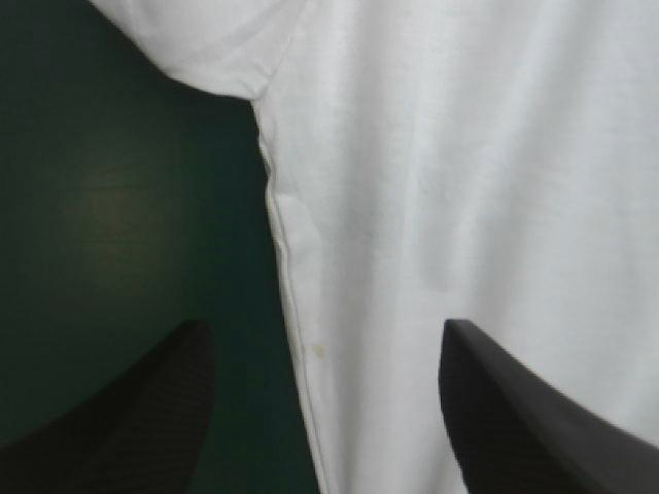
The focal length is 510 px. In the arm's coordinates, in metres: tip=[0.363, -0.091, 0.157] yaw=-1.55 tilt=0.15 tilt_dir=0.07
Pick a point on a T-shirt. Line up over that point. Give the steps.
T-shirt: at (460, 148)
Where the gripper would land: (330, 261)
Offset right in the picture: about 0.049 m
Offset up in the picture: about 0.041 m
Picture right, in the arm's axes = (cos(yaw), sin(yaw)) = (cos(-1.55), sin(-1.55)) = (0.021, -1.000)
Picture up, in the arm's axes = (-sin(yaw), cos(yaw)) = (1.000, 0.021)
Move = offset right * picture right + offset up * picture up = 0.049 * (0.021, -1.000) + 0.041 * (1.000, 0.021) = (0.042, -0.048) m
Goal = tip + move = (0.363, -0.091) + (0.042, -0.048) = (0.405, -0.139) m
Length of the move = sqrt(0.042^2 + (-0.048)^2) = 0.064 m
Already lined up (within 0.02 m)? 0.064 >= 0.02, so no
